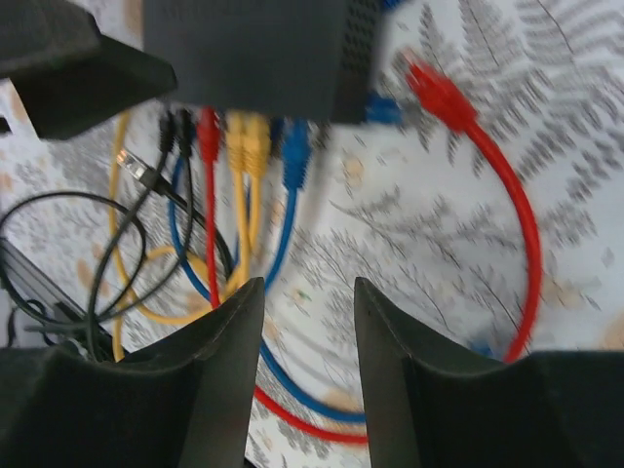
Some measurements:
Along the approach direction, how far is the red plug @ [441, 97] past the fingertips?
6.8 cm
Sideways adjustment for the red plug @ [441, 97]?
Right: 5.5 cm
